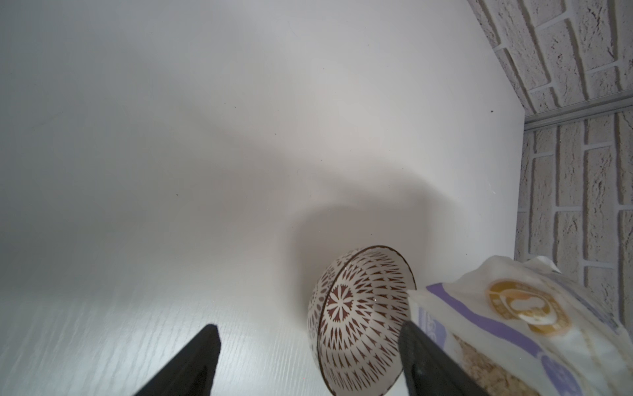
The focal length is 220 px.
please estimate depth for the bowl seen at (359, 301)
Options: 21.3 cm | 14.6 cm
-> 21.3 cm
If you want to line up with the bowl seen at (359, 301), is it a left or a right move?
Options: left | right
-> right
